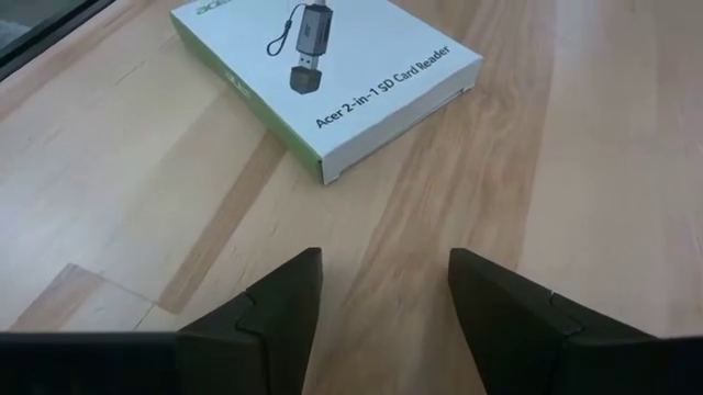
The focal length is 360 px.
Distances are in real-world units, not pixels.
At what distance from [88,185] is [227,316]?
10.2cm

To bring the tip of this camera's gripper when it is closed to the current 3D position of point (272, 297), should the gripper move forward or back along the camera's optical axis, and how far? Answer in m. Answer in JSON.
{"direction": "back", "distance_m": 0.037}

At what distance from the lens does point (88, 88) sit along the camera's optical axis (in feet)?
0.504

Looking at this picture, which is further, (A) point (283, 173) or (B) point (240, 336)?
(A) point (283, 173)

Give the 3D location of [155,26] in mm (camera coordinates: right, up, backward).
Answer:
(-98, 85, -176)

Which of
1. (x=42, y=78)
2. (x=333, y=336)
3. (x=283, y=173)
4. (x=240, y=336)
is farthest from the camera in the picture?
(x=42, y=78)

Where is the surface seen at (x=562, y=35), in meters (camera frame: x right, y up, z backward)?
(0.101, 0.079, -0.171)

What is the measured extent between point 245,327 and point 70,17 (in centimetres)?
20.5

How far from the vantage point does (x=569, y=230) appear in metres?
0.119

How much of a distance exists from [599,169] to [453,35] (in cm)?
9.0

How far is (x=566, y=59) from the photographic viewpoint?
0.531ft

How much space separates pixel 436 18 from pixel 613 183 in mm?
113

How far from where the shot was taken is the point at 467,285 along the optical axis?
0.093 m

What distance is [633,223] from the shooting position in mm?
119

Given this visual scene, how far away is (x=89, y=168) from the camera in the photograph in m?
0.133

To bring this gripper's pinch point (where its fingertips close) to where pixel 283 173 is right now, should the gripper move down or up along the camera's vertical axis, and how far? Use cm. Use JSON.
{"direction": "up", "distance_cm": 2.8}

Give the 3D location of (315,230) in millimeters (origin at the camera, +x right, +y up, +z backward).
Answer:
(-12, -11, -121)

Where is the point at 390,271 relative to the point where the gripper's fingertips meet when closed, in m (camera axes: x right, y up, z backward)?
(0.001, -0.005, -0.004)

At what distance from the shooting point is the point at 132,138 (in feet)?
0.460

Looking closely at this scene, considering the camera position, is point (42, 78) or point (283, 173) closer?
point (283, 173)

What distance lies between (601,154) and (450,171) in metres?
0.058

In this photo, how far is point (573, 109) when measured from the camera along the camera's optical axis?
0.480 feet

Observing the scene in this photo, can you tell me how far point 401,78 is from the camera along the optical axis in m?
0.136

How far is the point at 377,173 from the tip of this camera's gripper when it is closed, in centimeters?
3.6

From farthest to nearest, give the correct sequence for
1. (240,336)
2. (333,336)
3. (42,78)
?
(42,78)
(333,336)
(240,336)

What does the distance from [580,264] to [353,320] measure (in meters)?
0.074
